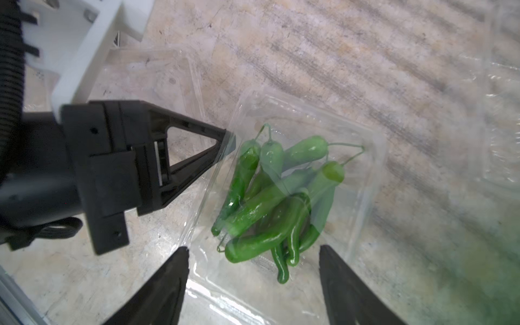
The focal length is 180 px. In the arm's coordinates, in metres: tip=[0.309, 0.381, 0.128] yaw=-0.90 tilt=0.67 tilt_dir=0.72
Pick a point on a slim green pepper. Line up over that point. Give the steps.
Slim green pepper: pixel (262, 203)
Spot straight below the gripper: (257, 235)
Gap right in the picture ≈ 0.004 m
Gap up in the picture ≈ 0.025 m
Picture right, in the arm's axes = (cos(yaw), sin(yaw)) = (cos(-0.90), sin(-0.90)) = (0.622, -0.783)
Picture up, in the arm's axes = (-sin(yaw), cos(yaw)) = (0.783, 0.622)
Move = gap right · picture right + gap up · picture up = 0.004 · (0.622, -0.783) + 0.025 · (0.783, 0.622) = (0.022, 0.012) m
New position = tip + move = (0.309, 0.381) + (0.022, 0.012) = (0.331, 0.393) m
Distance to move = √(0.022² + 0.012²) = 0.025 m
Lined up to begin with (within 0.02 m)? 0.025 ≥ 0.02, so no
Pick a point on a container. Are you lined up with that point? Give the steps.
Container: pixel (239, 290)
Spot straight below the gripper: (257, 235)
Gap right in the picture ≈ -0.021 m
Gap up in the picture ≈ -0.064 m
Picture right, in the arm's axes = (cos(yaw), sin(yaw)) = (cos(-0.90), sin(-0.90)) = (0.622, -0.783)
Picture up, in the arm's axes = (-sin(yaw), cos(yaw)) = (0.783, 0.622)
Move = gap right · picture right + gap up · picture up = -0.021 · (0.622, -0.783) + (-0.064) · (0.783, 0.622) = (-0.063, -0.023) m
New position = tip + move = (0.309, 0.381) + (-0.063, -0.023) = (0.246, 0.358) m
Distance to move = √((-0.063)² + (-0.023)²) = 0.067 m
Lined up (within 0.02 m)? 0.067 ≥ 0.02, so no
